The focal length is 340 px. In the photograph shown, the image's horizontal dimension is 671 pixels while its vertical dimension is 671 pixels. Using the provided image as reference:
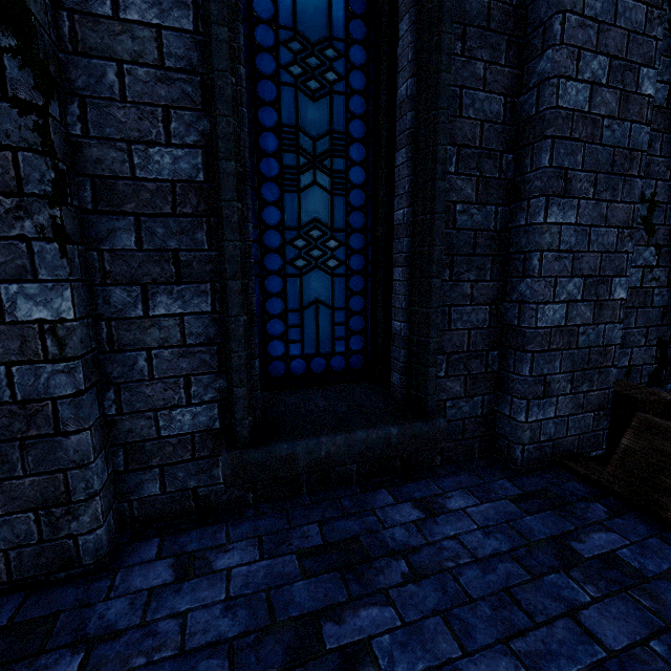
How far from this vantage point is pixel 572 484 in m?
2.51

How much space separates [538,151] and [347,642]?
10.1 ft

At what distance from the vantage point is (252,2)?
7.33 ft

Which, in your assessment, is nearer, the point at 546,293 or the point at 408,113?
the point at 408,113

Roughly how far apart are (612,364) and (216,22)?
3577 millimetres

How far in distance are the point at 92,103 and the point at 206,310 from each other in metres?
1.17

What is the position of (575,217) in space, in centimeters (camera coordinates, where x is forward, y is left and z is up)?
(243, -174, 86)

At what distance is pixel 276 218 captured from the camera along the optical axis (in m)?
2.50

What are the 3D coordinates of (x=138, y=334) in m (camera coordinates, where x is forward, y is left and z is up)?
(1.94, 1.14, 0.00)

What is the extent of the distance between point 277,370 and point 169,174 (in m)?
1.51

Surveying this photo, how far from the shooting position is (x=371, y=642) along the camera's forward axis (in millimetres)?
1439

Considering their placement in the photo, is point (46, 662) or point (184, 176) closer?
point (46, 662)

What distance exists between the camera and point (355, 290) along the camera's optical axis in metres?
2.78

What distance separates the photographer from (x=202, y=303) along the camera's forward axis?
202 cm

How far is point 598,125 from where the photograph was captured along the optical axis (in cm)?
237

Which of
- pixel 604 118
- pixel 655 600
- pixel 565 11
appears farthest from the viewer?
pixel 604 118

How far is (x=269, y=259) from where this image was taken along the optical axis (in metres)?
2.53

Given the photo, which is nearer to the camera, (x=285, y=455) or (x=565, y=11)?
(x=285, y=455)

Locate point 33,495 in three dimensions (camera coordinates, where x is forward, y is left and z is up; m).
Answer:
(1.66, 1.49, -0.79)

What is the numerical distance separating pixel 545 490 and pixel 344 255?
2.32 meters

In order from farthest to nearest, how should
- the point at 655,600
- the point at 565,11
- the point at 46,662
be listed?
the point at 565,11
the point at 655,600
the point at 46,662

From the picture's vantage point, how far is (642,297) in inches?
127

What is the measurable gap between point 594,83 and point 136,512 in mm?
4144
